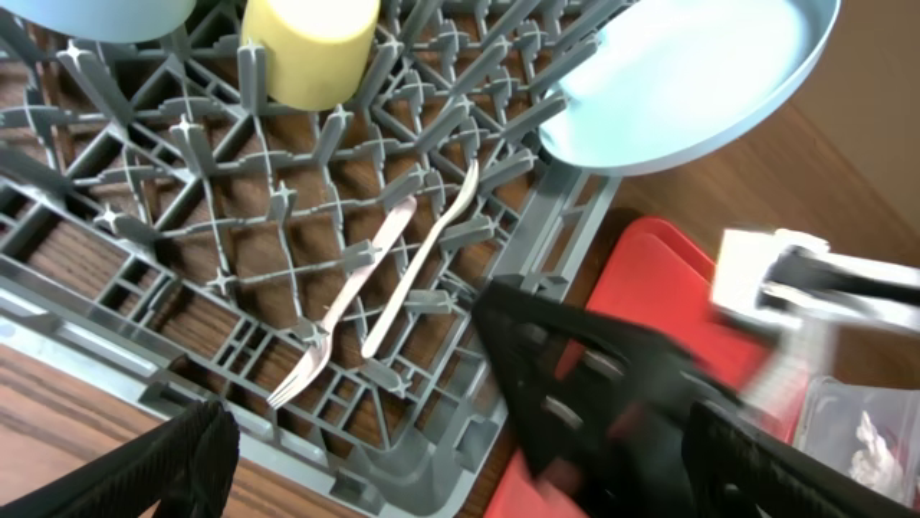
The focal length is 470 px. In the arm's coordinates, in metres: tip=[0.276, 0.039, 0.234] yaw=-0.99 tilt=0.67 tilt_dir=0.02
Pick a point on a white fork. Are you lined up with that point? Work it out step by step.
White fork: at (319, 350)
Going straight down, the gripper lands at: (324, 341)
Error right in the image ≈ -0.003 m
Error up in the image ≈ -0.005 m
Image right, in the arm's axes = (cos(yaw), sin(yaw)) = (cos(-0.99), sin(-0.99)) = (0.549, -0.836)
Image up, in the arm's axes = (-sin(yaw), cos(yaw)) = (0.836, 0.549)
Move = error right × image right + error up × image up = -0.003 × (0.549, -0.836) + (-0.005) × (0.836, 0.549) = (-0.006, 0.000) m
Target = tip + move = (0.276, 0.039) + (-0.006, 0.000) = (0.270, 0.039) m
Length of the move = √((-0.006)² + 0.000²) = 0.006 m
Lined up (within 0.02 m)? 0.006 < 0.02, so yes
